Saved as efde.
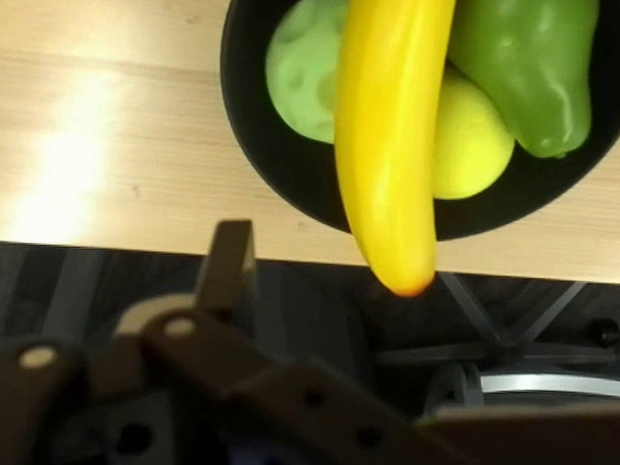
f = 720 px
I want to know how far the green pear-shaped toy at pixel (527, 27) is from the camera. Around 260 mm.
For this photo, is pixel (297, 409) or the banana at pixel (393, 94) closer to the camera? Pixel (297, 409).
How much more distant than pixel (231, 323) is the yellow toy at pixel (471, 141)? Around 176 mm.
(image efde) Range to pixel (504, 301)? Around 1593 mm.
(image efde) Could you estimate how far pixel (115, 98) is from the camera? Around 362 mm.
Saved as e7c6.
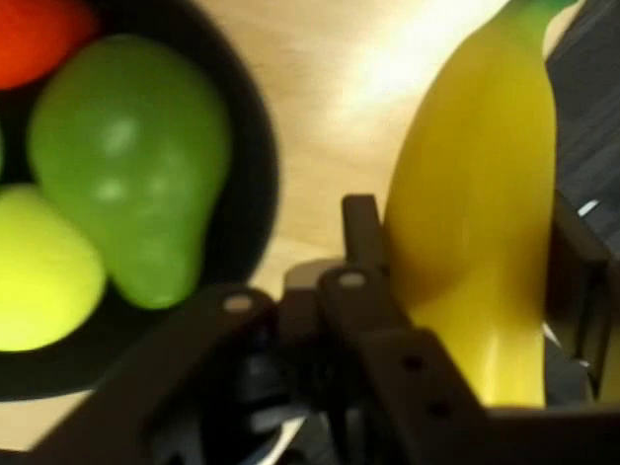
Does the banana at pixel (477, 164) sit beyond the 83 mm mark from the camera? Yes.
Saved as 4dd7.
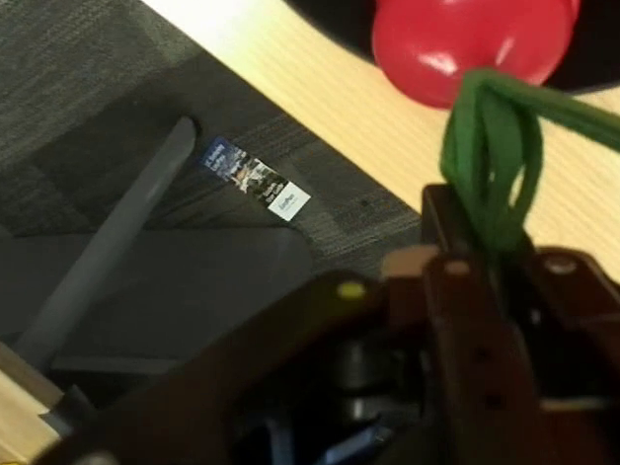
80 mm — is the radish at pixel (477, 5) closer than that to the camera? No.
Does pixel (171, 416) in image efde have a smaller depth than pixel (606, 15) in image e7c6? Yes.
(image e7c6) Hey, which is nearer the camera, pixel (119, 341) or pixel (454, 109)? Pixel (454, 109).
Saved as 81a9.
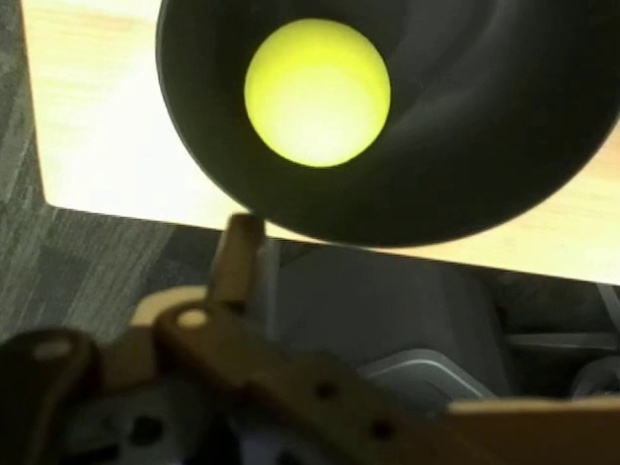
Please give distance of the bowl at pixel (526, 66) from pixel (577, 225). Around 125 mm.
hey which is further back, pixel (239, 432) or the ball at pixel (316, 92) The ball at pixel (316, 92).
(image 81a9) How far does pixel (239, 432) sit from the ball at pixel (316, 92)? Around 182 mm.
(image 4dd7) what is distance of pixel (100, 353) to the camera Around 1230 mm.
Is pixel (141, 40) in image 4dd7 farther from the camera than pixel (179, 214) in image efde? Yes.
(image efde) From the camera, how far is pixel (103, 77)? Around 355 mm.
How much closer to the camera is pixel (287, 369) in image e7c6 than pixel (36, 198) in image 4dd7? 1427 mm.
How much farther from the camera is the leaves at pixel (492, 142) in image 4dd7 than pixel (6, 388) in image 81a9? 47 mm.
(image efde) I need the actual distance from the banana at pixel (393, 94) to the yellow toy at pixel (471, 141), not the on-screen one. Around 72 mm.
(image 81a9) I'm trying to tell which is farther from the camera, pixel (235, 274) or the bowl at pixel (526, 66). The bowl at pixel (526, 66).
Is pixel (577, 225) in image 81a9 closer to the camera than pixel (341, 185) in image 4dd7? Yes.
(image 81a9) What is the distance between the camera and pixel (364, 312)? Around 1404 mm.
